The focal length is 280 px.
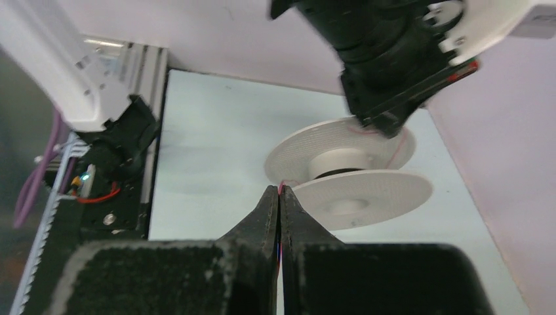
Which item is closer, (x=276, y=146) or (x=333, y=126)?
(x=333, y=126)

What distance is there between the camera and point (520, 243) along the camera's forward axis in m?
0.592

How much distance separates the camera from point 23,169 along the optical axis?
408 millimetres

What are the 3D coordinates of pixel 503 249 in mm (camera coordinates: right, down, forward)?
(494, 201, 618)

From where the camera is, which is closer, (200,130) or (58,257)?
(58,257)

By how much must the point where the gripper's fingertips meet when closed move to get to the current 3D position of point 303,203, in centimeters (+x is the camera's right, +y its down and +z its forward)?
(2.7, 3.3, 17.0)

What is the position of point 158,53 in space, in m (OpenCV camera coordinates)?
(-0.266, -0.231, 0.614)

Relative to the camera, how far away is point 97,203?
1.341 feet

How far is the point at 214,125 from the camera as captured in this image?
1.830 ft

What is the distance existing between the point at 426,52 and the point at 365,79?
0.047m

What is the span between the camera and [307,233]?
0.084 meters

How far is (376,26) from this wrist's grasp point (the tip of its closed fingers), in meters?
0.124

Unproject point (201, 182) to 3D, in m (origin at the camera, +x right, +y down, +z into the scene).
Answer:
(-0.136, 0.041, 0.486)

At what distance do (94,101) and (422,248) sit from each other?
35.9cm

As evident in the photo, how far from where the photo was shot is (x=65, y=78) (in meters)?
0.280

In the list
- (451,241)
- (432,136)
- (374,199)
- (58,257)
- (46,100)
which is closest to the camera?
(374,199)

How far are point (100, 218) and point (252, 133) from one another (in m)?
0.299

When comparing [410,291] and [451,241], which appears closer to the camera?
[410,291]

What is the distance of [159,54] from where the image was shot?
61.3cm

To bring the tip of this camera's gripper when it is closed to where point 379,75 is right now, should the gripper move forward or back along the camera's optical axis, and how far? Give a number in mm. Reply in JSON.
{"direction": "forward", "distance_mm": 62}

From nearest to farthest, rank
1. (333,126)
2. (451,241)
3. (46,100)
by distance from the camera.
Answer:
(333,126), (46,100), (451,241)

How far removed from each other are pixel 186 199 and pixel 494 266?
25.02 inches

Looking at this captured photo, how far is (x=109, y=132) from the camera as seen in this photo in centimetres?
32.4

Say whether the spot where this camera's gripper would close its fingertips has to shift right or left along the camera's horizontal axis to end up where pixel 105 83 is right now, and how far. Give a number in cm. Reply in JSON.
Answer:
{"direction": "left", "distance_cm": 19.6}

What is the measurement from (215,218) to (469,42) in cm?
39.9

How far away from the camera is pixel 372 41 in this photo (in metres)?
0.188

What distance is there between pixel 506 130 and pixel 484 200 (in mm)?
170
